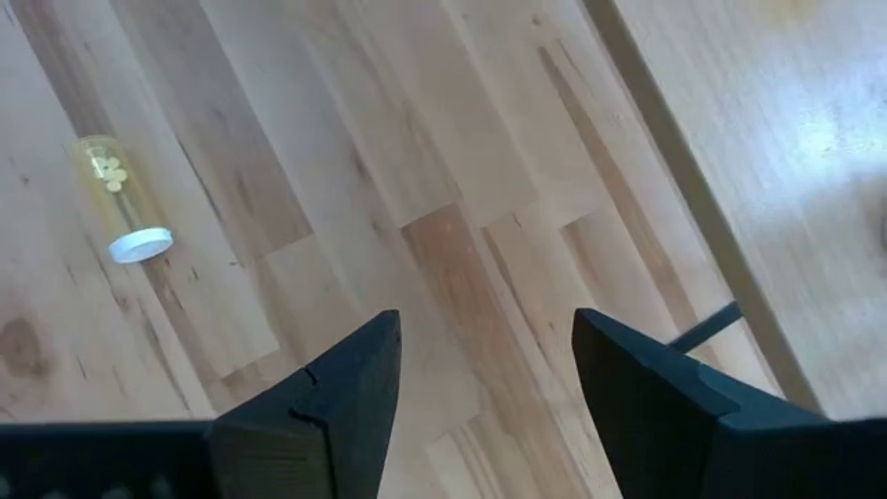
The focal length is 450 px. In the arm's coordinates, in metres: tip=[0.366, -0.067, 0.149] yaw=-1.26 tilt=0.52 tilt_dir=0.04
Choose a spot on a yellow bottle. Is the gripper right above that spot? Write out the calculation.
Yellow bottle: at (140, 240)
Spot straight below the gripper: (429, 318)
Offset right in the picture: about -0.148 m
Offset up in the picture: about 0.037 m
Picture right, in the arm's axes = (cos(yaw), sin(yaw)) = (cos(-1.26), sin(-1.26)) = (0.306, -0.952)
Picture up, in the arm's axes = (-sin(yaw), cos(yaw)) = (0.952, 0.306)
Move = offset right * picture right + offset up * picture up = -0.148 * (0.306, -0.952) + 0.037 * (0.952, 0.306) = (-0.010, 0.152) m
New position = tip + move = (0.366, -0.067) + (-0.010, 0.152) = (0.356, 0.085) m
Distance to move = sqrt((-0.010)^2 + 0.152^2) = 0.152 m
Lined up (within 0.02 m)? 0.152 >= 0.02, so no
